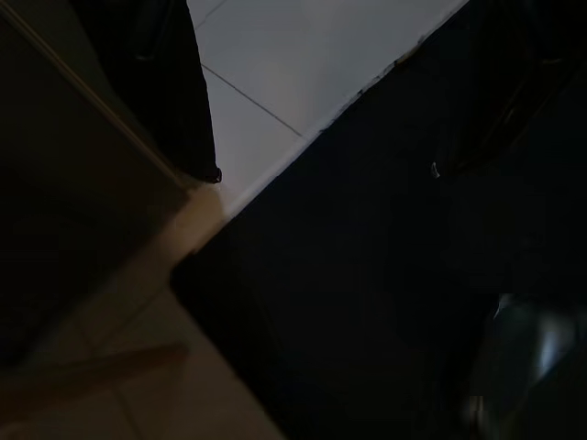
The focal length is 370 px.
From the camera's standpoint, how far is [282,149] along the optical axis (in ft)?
2.528

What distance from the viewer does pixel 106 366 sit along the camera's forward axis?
1.531 ft

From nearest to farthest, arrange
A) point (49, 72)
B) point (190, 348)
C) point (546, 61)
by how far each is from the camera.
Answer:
1. point (546, 61)
2. point (49, 72)
3. point (190, 348)

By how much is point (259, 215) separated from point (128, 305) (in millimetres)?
324

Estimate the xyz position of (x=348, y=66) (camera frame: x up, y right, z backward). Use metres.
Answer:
(0.362, 0.124, -0.838)

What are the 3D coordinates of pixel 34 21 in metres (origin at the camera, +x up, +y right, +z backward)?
(0.234, -0.301, -0.421)

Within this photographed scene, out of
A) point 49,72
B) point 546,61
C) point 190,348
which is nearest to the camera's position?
point 546,61

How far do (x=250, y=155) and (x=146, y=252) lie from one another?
0.302 meters

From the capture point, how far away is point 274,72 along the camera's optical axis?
883 millimetres

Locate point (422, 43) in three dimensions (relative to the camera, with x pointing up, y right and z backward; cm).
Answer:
(40.5, 28.6, -81.8)

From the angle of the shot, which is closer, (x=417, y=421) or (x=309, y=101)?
(x=417, y=421)

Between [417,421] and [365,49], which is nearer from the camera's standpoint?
[417,421]

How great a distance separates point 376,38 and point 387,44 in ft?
0.110

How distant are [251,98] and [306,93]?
0.433 feet

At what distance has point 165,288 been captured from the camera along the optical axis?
0.722 meters

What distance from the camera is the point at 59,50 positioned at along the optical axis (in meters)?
0.453

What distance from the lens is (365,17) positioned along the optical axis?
890 mm

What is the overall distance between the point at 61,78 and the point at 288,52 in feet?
1.859

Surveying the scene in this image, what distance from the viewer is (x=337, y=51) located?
2.841 ft

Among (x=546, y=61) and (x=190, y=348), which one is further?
(x=190, y=348)

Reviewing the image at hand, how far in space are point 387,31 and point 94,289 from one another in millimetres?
876

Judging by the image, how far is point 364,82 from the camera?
0.806 m

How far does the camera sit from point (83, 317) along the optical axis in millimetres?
765
